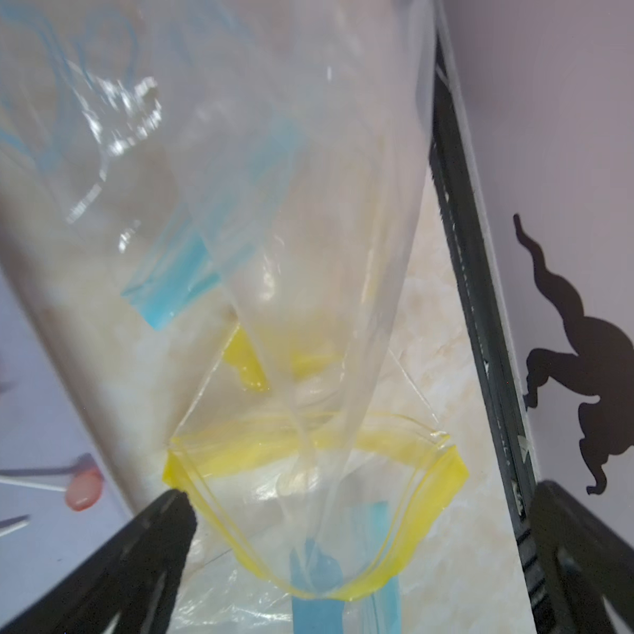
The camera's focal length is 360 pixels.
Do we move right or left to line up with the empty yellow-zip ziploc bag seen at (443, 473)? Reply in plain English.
To reach the empty yellow-zip ziploc bag seen at (443, 473), the hand has to go right.

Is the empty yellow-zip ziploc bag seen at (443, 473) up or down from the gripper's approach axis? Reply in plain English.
For pointing at the empty yellow-zip ziploc bag seen at (443, 473), the required vertical shift in the gripper's frame is down.

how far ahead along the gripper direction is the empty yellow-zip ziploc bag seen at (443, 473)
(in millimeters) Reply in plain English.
Measured along the approach axis, the fingertips are short of the empty yellow-zip ziploc bag seen at (443, 473) by 129 millimeters.

